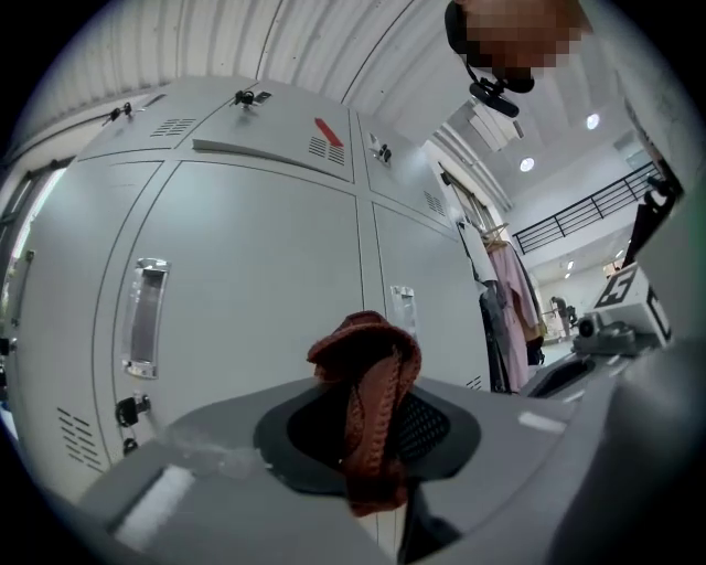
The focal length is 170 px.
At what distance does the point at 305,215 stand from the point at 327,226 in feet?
0.099

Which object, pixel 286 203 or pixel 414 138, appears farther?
pixel 414 138

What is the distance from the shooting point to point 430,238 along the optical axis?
0.312m

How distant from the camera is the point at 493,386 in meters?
0.539

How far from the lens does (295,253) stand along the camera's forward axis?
170 mm

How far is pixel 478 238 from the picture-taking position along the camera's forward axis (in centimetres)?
89.2

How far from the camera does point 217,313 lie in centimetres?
12.0

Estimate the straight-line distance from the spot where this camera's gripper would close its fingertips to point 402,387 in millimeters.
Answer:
42

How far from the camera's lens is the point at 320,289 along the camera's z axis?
17.3cm

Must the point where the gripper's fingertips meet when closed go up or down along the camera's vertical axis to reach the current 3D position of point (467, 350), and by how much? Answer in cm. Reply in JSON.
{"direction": "down", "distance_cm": 7.0}

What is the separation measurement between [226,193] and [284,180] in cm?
7.5

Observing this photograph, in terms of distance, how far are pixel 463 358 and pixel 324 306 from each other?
0.272 meters

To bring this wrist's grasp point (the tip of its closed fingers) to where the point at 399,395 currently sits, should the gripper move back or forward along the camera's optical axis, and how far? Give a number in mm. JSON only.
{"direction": "back", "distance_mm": 40}

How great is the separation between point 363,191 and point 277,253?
18.2 cm

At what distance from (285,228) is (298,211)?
0.032 m

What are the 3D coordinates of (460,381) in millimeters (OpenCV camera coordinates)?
(182, 168, 241)

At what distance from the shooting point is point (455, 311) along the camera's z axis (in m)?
0.283

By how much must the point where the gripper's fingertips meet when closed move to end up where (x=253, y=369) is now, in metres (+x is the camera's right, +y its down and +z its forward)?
(-0.098, 0.019, 0.012)

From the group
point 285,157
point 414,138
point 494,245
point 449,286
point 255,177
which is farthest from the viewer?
point 414,138

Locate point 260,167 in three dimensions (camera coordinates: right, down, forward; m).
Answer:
(-0.129, -0.160, 0.178)

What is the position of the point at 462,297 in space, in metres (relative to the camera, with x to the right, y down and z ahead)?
(0.220, 0.024, 0.313)

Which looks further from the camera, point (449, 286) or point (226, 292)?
point (449, 286)

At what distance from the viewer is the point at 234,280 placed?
0.134 meters

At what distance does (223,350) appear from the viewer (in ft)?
0.375

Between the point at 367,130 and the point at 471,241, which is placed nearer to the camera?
the point at 367,130

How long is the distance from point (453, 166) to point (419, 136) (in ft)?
10.971

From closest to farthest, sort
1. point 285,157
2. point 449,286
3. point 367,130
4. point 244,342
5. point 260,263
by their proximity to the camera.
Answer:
point 244,342 → point 260,263 → point 285,157 → point 449,286 → point 367,130
